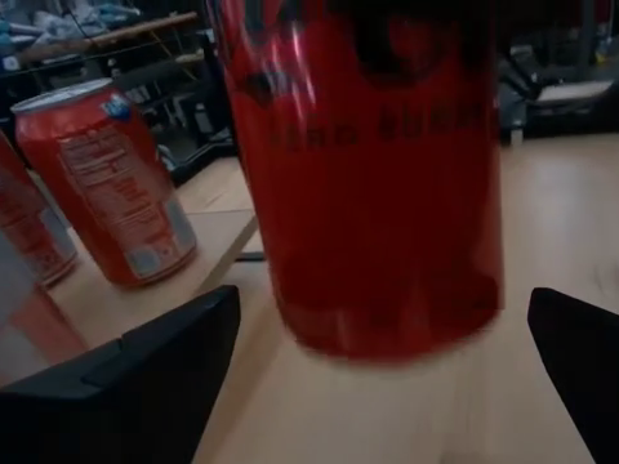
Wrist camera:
Give me the depth of pixel (x=548, y=178). Round it. Reply in plain English. Maybe 36 cm.
Guess how far pixel (x=114, y=22) is from the lens. Round it. Reply in plain English. About 320 cm from the camera.
Checking: how far is pixel (x=13, y=373) from pixel (x=114, y=22)? Round it. Reply in plain English. Roughly 364 cm.
Depth-wise, pixel (x=546, y=129) or pixel (x=595, y=391): which comes first? Reply in plain English. The nearer one is pixel (x=595, y=391).
How far apart, point to point, are pixel (x=595, y=391) and pixel (x=546, y=129)? Round it. Reply in plain English. ~43 cm
closest to cam between pixel (x=13, y=373) and pixel (x=191, y=164)? Reply in plain English. That's pixel (x=13, y=373).
What is the true 3D distance from pixel (x=191, y=164) to pixel (x=548, y=178)? Round it. Reply in plain English. Close to 45 cm.
